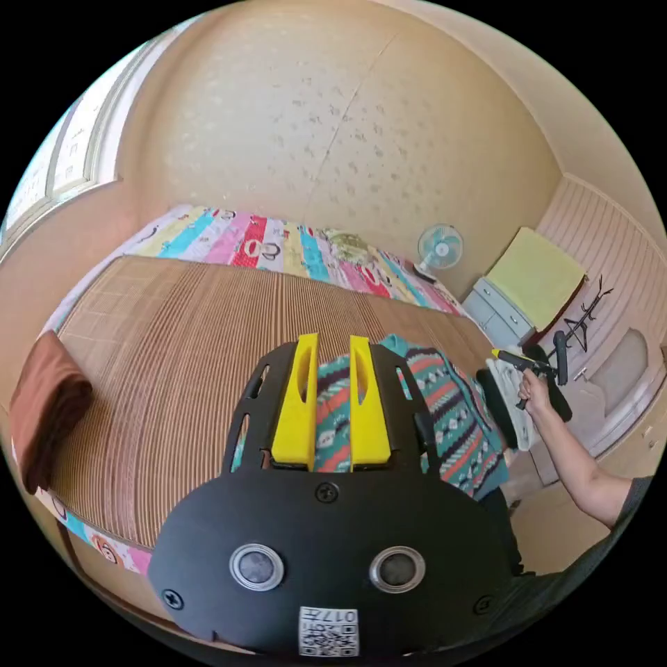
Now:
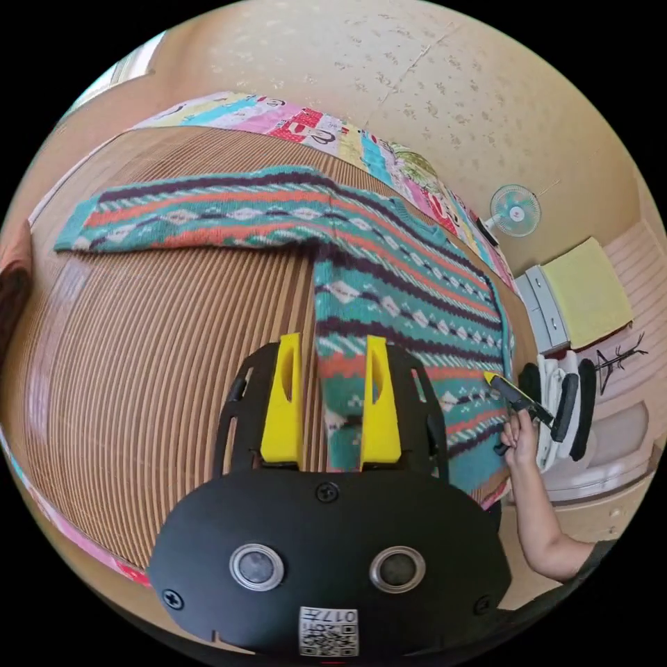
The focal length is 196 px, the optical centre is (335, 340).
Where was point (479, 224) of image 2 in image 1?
[414, 271]
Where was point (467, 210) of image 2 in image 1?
[402, 261]
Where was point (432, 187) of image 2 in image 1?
[364, 261]
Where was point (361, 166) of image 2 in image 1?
[302, 272]
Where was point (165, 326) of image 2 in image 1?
[217, 419]
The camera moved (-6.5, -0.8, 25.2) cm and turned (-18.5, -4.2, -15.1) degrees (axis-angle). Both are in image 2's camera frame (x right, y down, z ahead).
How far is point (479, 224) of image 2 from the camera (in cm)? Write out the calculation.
Same point in image 1: (414, 271)
Lens distortion: too large to triangulate
Estimated depth ~ 119.6 cm
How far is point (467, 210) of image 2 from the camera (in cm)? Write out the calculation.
Same point in image 1: (402, 261)
Lens distortion: too large to triangulate
Estimated depth ~ 121.5 cm
